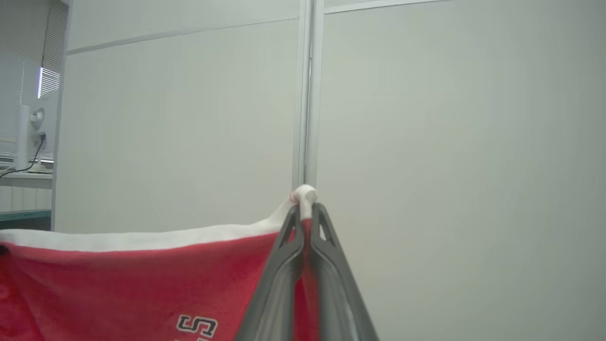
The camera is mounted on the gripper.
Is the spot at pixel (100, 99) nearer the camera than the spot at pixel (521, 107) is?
no
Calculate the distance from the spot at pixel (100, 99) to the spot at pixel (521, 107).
1341mm
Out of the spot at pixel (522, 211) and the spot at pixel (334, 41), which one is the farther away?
the spot at pixel (334, 41)
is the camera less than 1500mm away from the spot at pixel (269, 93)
yes
